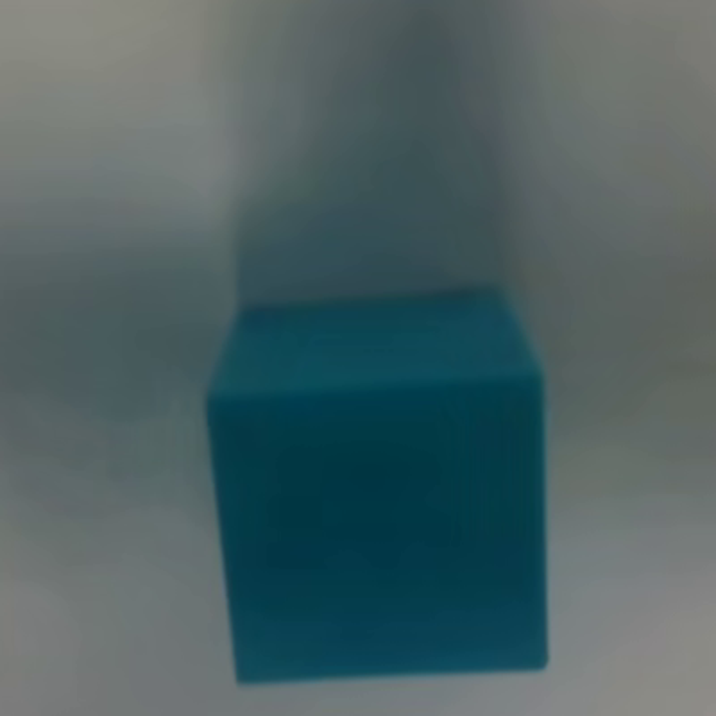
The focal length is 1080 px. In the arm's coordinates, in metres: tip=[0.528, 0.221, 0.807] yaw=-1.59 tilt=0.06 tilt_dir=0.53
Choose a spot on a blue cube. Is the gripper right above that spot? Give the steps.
Blue cube: at (380, 425)
Spot straight below the gripper: (361, 615)
Gap right in the picture ≈ 0.003 m
Gap up in the picture ≈ 0.024 m
Picture right, in the arm's axes = (cos(yaw), sin(yaw)) = (cos(-1.59), sin(-1.59)) = (-0.019, -1.000)
Picture up, in the arm's axes = (-sin(yaw), cos(yaw)) = (1.000, -0.019)
Move = gap right * picture right + gap up * picture up = 0.003 * (-0.019, -1.000) + 0.024 * (1.000, -0.019) = (0.024, -0.003) m
Target = tip + move = (0.528, 0.221) + (0.024, -0.003) = (0.552, 0.218) m
Distance to move = sqrt(0.024^2 + (-0.003)^2) = 0.024 m
Lined up (within 0.02 m)? 0.024 >= 0.02, so no
